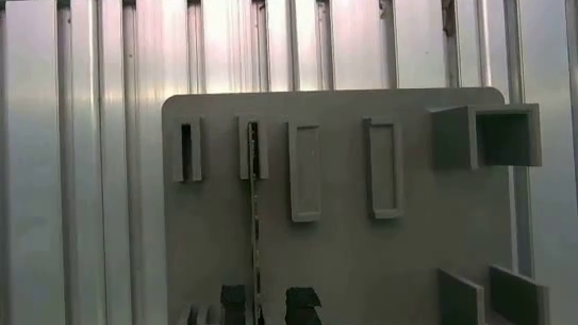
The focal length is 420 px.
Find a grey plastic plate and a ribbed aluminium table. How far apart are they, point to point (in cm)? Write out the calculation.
Grey plastic plate: pixel (344, 260), depth ≈ 24.7 cm
Ribbed aluminium table: pixel (26, 141), depth ≈ 25.4 cm
Gap in the image plane ≈ 20.3 cm
Depth gap = 25.4 - 24.7 = 0.7 cm
Straight-line distance = √(gap in the image plane² + depth gap²) = √(20.3² + 0.7²) = 20.3 cm
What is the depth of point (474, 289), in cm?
21.2
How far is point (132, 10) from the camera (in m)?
0.262
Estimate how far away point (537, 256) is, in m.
0.257
